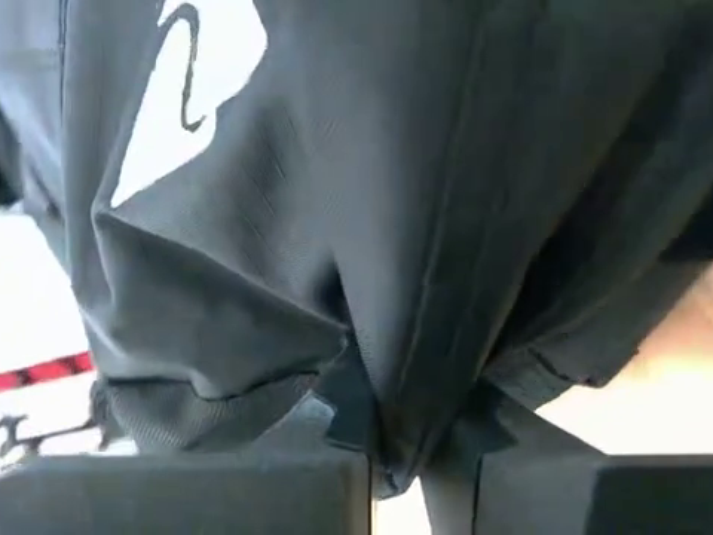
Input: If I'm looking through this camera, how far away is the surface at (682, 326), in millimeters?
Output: 134 millimeters
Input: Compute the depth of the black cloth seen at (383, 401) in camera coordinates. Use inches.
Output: 3.0 inches
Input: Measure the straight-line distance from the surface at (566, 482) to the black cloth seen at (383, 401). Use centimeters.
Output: 3.9 centimeters
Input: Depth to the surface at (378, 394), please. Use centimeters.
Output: 7.6 centimeters
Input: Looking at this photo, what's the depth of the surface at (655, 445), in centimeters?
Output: 14.1 centimeters
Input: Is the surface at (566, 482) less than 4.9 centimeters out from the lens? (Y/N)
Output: Y
